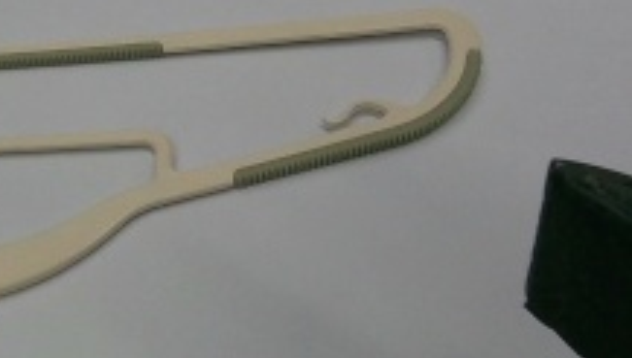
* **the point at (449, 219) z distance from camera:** 22.6 centimeters
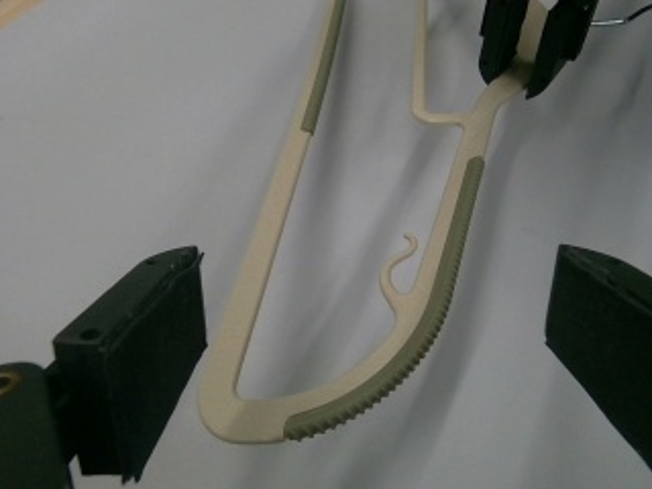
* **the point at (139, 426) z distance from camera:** 7.2 centimeters
